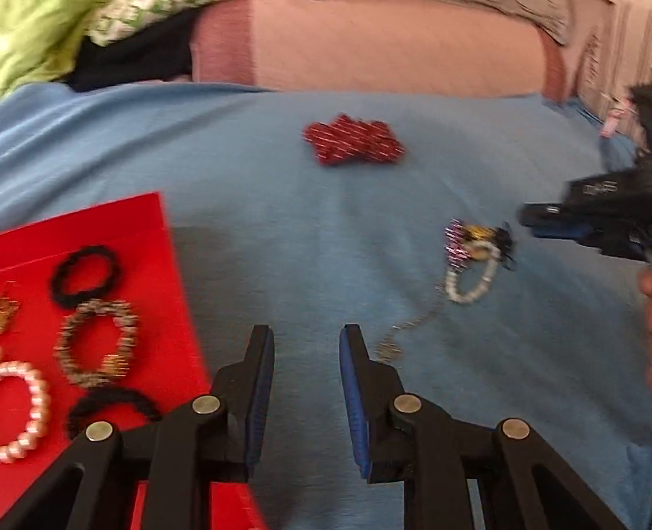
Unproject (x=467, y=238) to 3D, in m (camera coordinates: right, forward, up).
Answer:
(0.117, 0.278, 0.021)

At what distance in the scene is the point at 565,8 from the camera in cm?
53.6

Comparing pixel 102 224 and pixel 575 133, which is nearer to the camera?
pixel 102 224

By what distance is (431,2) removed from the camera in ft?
1.689

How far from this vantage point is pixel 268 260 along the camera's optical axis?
9.84 inches

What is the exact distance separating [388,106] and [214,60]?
0.988 feet

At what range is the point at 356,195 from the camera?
0.314m

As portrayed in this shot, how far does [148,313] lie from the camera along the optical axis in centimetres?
20.1

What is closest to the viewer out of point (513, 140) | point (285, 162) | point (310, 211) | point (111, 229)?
point (111, 229)

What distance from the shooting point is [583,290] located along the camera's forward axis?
0.249m

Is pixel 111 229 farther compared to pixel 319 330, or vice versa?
pixel 111 229

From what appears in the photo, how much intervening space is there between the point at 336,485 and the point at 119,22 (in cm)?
67.1

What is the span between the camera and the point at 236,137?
38.1 centimetres

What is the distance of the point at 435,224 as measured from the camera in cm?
29.5

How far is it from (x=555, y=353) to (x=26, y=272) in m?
0.394

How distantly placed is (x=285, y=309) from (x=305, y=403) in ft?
0.210

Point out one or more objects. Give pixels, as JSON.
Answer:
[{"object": "pearl bracelet", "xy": [7, 411]}]

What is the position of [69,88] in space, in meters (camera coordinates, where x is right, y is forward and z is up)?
(-0.422, 0.421, 0.287)
